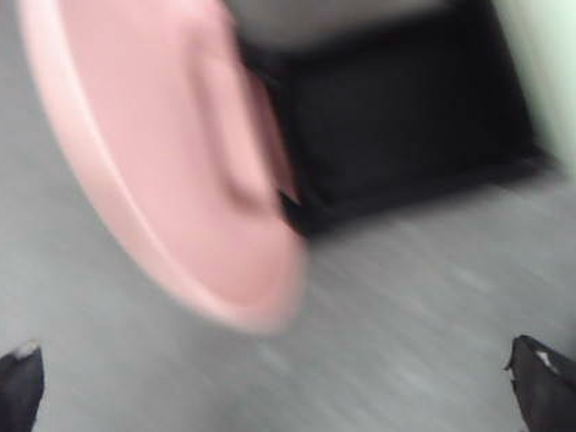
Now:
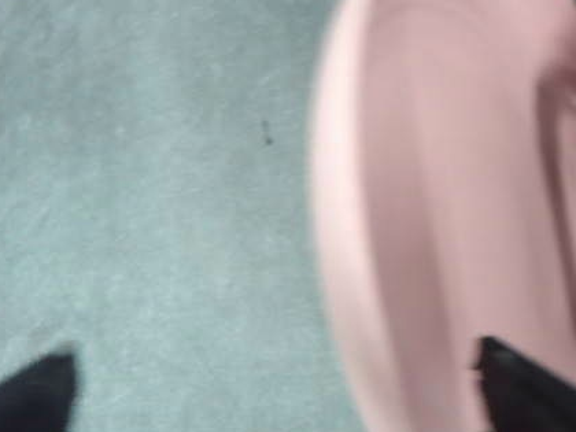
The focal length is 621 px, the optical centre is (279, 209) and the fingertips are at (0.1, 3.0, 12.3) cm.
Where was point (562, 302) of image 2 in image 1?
[214, 182]
